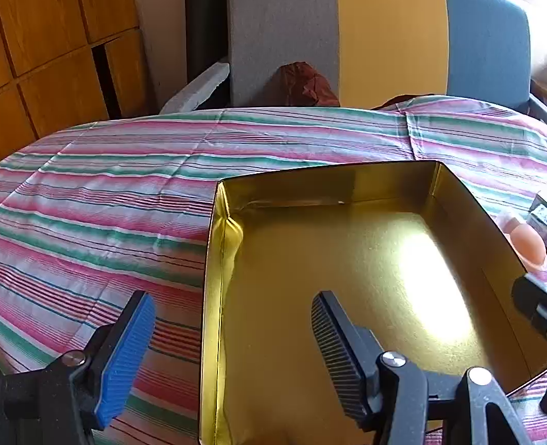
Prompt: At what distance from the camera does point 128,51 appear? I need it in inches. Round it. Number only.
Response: 44

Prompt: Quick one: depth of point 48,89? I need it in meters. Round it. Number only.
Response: 0.75

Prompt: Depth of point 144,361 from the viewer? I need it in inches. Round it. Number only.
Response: 9

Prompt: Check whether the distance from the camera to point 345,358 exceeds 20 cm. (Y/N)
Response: N

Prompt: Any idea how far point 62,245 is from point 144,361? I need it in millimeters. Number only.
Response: 217

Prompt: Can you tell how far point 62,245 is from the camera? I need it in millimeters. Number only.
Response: 344

